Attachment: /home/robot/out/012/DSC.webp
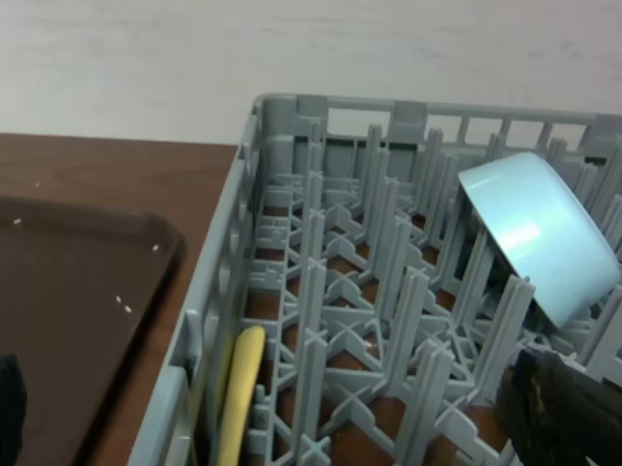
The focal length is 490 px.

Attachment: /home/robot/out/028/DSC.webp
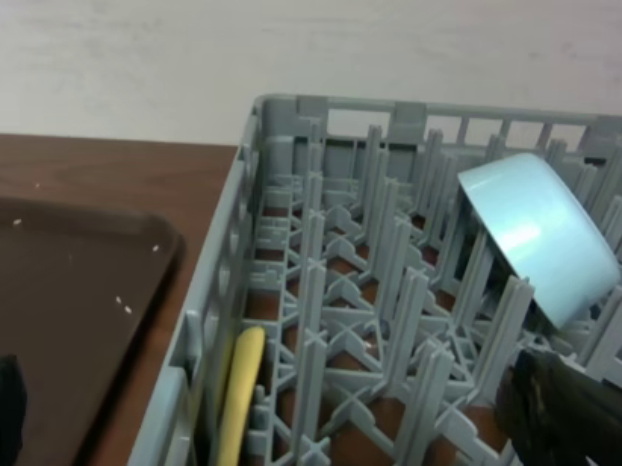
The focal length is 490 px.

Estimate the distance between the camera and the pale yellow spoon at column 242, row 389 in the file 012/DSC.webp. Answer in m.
I'd estimate 0.265 meters.

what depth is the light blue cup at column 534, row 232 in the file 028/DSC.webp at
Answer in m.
That's 0.280 meters.

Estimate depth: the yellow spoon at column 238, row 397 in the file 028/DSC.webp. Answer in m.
Approximately 0.261 meters.

